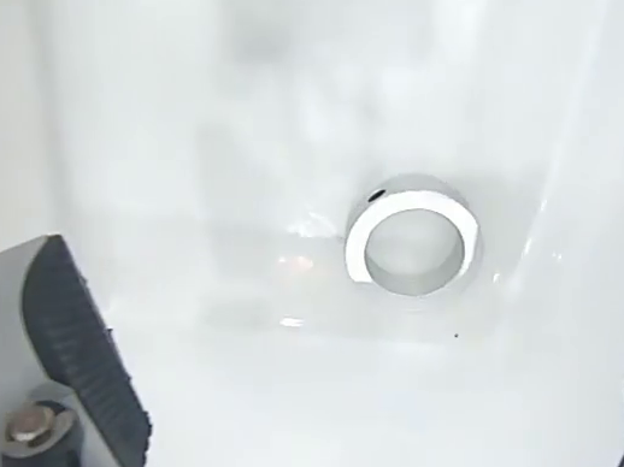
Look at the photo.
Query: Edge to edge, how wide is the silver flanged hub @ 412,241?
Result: 0.046 m or so.
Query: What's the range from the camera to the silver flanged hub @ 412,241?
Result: About 0.209 m from the camera.
